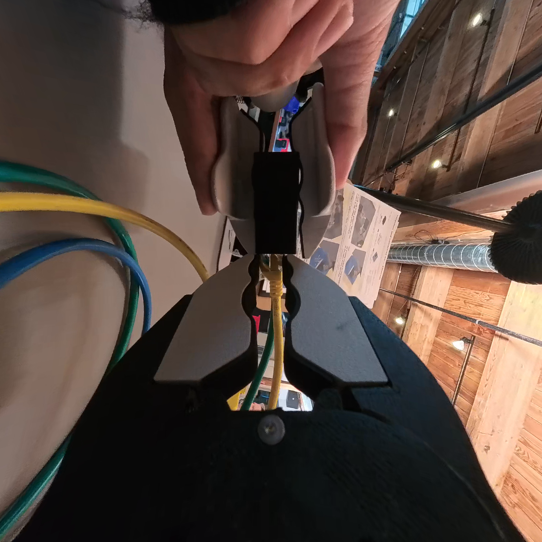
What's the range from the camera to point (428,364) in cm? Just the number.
330.9
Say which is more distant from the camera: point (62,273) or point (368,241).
point (368,241)
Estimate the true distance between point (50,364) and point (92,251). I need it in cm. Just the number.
6.4
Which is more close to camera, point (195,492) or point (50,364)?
point (195,492)
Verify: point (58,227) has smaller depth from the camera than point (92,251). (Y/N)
Y
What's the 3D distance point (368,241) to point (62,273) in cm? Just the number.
64.6
